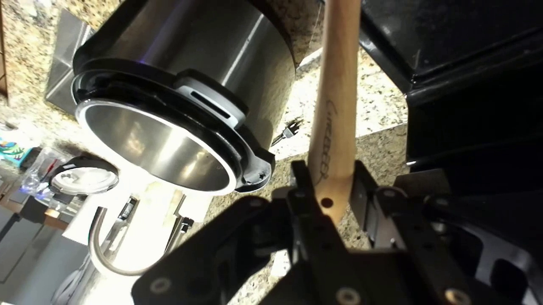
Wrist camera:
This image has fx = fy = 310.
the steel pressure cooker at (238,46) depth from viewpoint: 0.337 metres
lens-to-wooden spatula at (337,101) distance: 0.160 metres
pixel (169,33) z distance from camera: 0.314 metres
